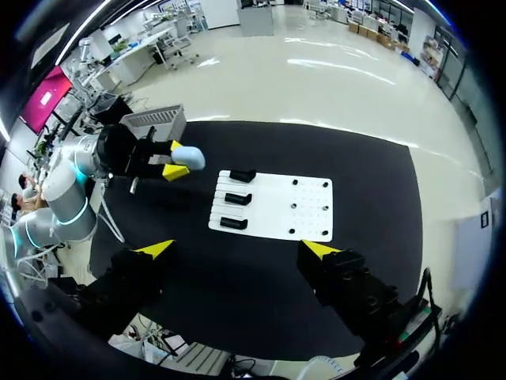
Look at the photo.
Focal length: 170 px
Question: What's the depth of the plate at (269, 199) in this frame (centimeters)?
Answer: The plate at (269, 199) lies at roughly 39.5 cm from the camera.

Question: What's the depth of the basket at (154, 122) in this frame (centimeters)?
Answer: The basket at (154, 122) lies at roughly 56.6 cm from the camera.

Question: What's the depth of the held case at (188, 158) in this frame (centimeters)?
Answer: The held case at (188, 158) lies at roughly 23.5 cm from the camera.

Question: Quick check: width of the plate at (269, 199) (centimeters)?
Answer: Measured across, the plate at (269, 199) comes to 15.7 cm.

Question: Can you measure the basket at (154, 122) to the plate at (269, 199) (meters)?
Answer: distance from the basket at (154, 122) to the plate at (269, 199) is roughly 0.530 m

